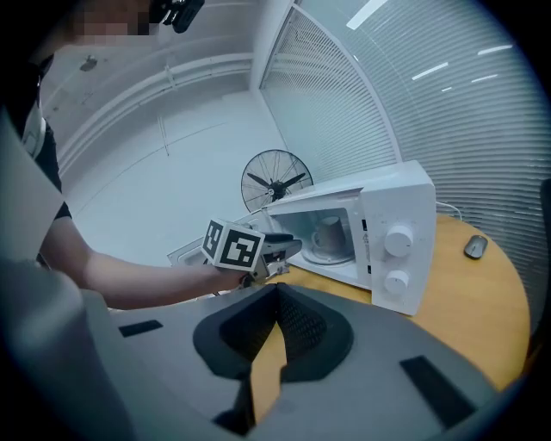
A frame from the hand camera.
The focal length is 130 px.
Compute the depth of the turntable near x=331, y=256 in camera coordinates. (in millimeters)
385 millimeters

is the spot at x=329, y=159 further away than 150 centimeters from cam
No

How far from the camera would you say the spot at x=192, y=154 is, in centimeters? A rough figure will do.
134 centimeters

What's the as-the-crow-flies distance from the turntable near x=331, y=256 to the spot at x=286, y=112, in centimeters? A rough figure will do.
142 centimeters

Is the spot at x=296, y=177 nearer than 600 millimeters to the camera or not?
No

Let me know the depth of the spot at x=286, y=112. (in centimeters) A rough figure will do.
112 centimeters

